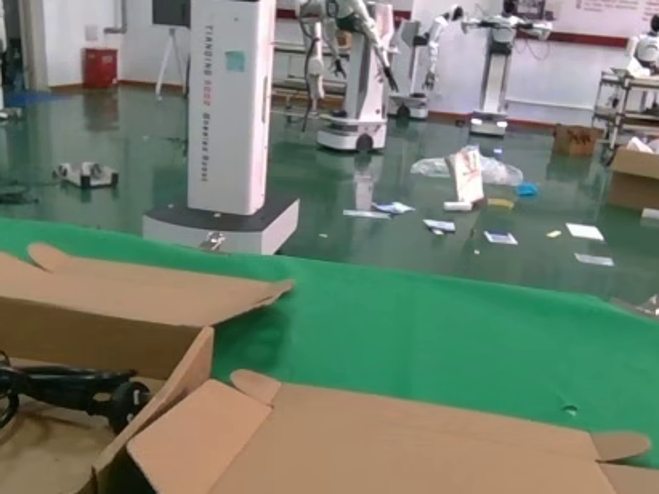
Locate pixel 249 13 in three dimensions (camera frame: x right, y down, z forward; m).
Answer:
(-0.307, -0.895, 2.440)

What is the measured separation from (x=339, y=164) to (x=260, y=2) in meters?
2.674

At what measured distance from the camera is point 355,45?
5513 mm

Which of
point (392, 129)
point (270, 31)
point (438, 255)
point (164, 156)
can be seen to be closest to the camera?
point (270, 31)

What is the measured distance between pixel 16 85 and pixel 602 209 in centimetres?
594.5

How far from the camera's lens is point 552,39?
21.240ft

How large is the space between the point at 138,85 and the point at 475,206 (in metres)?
4.861

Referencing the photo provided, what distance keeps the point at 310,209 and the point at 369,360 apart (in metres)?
3.263

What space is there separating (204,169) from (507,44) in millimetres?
4808

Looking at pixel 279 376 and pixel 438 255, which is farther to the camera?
pixel 438 255

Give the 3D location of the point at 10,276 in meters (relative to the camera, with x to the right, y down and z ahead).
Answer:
(-0.307, 0.029, 0.600)

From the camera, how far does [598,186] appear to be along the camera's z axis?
4.986 m

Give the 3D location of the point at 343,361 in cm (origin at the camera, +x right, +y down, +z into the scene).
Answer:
(1.3, 10.2, 55.5)

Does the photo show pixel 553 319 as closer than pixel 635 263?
Yes

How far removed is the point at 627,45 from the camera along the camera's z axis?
631.9 centimetres

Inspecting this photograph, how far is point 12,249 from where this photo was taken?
744mm

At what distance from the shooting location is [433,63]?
22.086 ft

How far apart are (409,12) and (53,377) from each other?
22.619ft

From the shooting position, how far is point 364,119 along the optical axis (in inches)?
223.53

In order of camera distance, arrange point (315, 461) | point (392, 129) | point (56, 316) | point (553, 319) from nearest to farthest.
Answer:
point (315, 461), point (56, 316), point (553, 319), point (392, 129)

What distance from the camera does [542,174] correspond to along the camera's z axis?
528.9 cm

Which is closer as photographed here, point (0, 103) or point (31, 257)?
point (31, 257)

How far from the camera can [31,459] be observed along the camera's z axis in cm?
39.4
